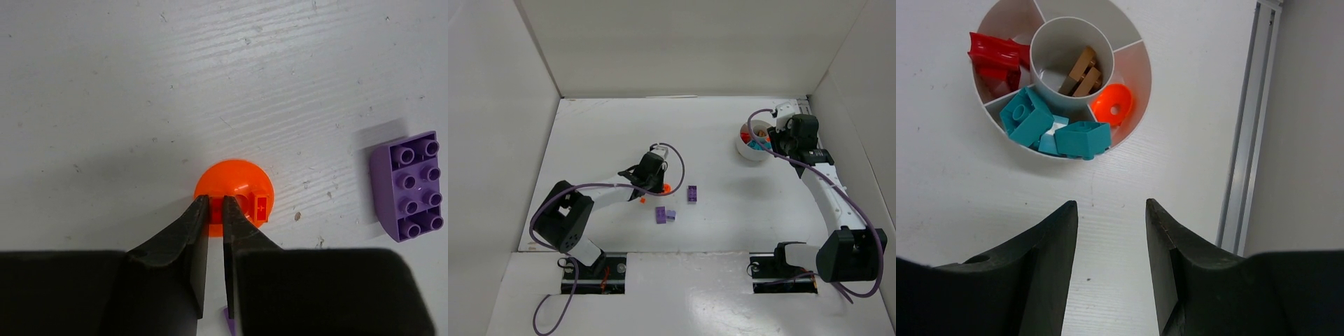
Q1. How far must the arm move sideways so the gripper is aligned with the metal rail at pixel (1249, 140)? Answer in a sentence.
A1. With respect to the gripper tips, the lateral displacement of the metal rail at pixel (1249, 140) is 20.1 cm to the right.

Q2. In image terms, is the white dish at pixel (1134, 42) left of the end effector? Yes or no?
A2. no

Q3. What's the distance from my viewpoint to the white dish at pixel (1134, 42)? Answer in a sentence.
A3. The white dish at pixel (1134, 42) sits 25.5 cm from the camera.

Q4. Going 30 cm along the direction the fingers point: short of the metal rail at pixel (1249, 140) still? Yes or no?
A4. no

